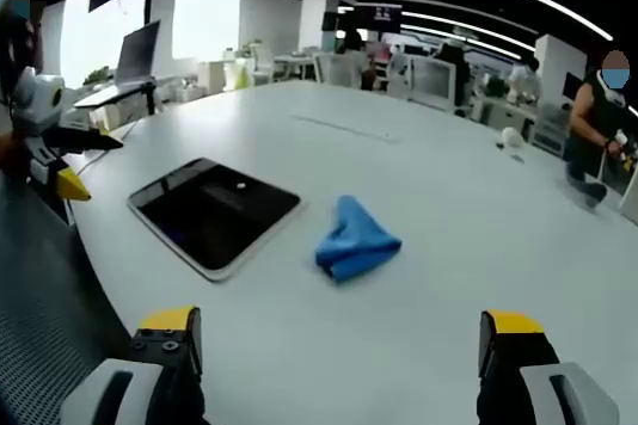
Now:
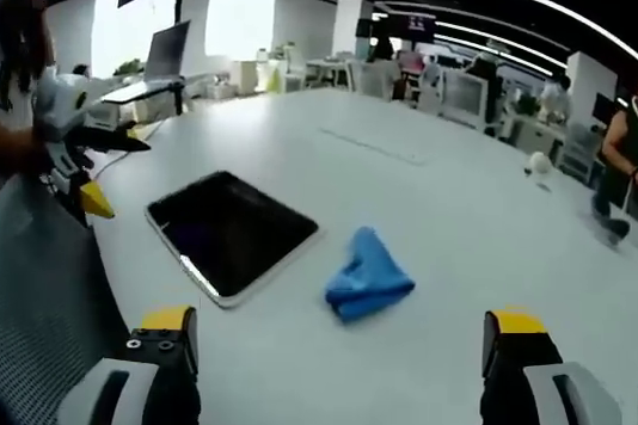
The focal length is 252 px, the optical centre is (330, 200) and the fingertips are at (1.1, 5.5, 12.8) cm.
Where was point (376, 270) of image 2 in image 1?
[362, 231]
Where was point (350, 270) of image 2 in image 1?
[336, 235]
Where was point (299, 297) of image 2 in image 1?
[289, 263]
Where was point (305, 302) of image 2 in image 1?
[295, 266]
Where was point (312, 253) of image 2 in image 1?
[297, 223]
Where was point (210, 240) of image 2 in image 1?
[194, 221]
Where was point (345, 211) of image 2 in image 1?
[325, 186]
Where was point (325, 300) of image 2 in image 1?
[315, 262]
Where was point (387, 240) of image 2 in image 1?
[369, 207]
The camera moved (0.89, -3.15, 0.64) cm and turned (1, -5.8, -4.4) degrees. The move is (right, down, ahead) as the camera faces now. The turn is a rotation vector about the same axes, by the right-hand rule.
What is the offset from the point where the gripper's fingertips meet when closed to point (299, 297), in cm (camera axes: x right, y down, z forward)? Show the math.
Match in image 1: (289, 263)
Lens distortion: too large to triangulate
Depth ≈ 23.7 cm
Right of the camera ≈ -3.1 cm
Down from the camera ≈ 9.7 cm
From the fingertips = (right, down, depth) - fingertips = (-3.1, 9.7, 23.7) - (1.1, 5.5, 12.8) = (-4.2, 4.2, 10.9) cm
Between the fingers? no
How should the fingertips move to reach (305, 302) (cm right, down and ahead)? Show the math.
Match in image 1: (295, 266)
Lens distortion: too large to triangulate
Depth ≈ 23.3 cm
Right of the camera ≈ -2.5 cm
Down from the camera ≈ 10.1 cm
From the fingertips = (right, down, depth) - fingertips = (-2.5, 10.1, 23.3) - (1.1, 5.5, 12.8) = (-3.6, 4.6, 10.5) cm
Between the fingers? no
